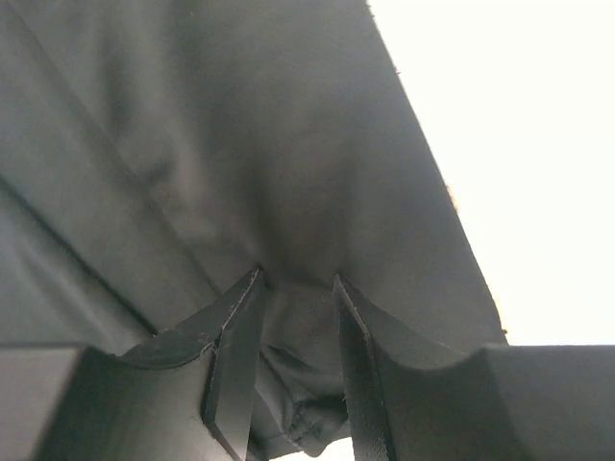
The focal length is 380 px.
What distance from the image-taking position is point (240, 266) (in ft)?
0.489

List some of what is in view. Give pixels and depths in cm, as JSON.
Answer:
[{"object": "black t-shirt", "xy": [240, 144], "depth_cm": 12.6}]

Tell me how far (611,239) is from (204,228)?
14.8 centimetres

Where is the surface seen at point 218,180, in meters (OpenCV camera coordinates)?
(-0.029, -0.019, 0.133)

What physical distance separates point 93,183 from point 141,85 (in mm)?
41

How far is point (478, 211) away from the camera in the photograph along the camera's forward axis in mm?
132

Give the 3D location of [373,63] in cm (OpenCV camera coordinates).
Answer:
(2.2, -5.0, 11.0)

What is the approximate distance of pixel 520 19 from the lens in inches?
4.00

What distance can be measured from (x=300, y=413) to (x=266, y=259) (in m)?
0.085

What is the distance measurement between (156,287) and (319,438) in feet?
0.357

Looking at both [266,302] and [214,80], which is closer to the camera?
[214,80]

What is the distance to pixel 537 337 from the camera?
0.521ft

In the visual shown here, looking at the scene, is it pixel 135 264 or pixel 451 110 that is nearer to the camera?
pixel 451 110

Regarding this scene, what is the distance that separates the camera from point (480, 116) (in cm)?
11.5

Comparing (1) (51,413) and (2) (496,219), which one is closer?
(1) (51,413)

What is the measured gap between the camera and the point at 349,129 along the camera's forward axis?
120mm

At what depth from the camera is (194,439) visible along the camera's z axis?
0.068 m

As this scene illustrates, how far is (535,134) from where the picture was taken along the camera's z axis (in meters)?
0.117
